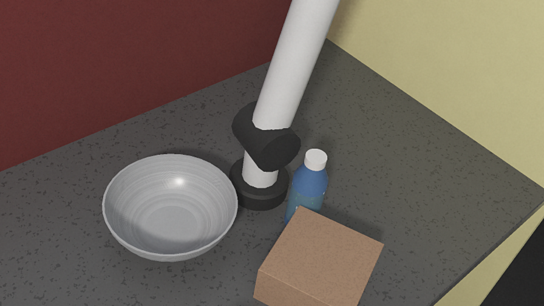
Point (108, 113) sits 1.108 m from the camera.
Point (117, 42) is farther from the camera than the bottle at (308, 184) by 0.249 m.
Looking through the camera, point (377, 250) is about 0.748 m away.
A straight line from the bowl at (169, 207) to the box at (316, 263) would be 0.249 m long.
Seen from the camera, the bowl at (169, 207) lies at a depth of 0.837 m.
